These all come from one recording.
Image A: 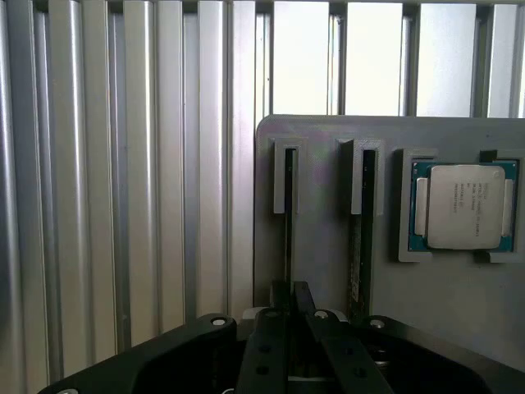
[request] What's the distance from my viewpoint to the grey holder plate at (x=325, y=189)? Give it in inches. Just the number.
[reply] 6.7
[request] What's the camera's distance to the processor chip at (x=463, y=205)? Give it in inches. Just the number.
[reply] 6.2
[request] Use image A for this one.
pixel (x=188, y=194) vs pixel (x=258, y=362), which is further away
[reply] pixel (x=188, y=194)
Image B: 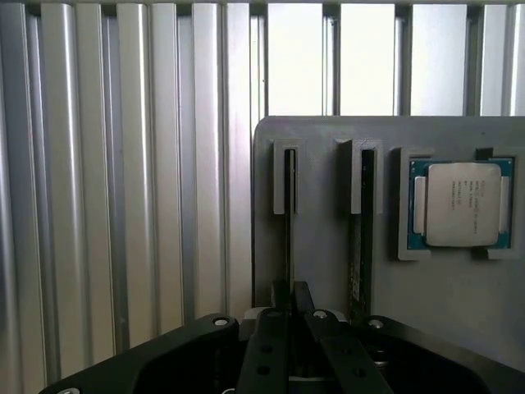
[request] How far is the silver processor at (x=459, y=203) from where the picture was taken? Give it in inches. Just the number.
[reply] 6.2
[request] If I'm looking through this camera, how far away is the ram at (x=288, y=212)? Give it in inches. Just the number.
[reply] 6.0
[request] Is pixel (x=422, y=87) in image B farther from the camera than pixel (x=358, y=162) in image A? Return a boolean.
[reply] true
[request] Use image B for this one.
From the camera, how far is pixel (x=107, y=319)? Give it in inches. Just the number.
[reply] 7.2
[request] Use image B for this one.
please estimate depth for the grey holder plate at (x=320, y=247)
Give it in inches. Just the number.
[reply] 6.8
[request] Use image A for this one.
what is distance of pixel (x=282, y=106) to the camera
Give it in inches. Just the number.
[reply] 7.0
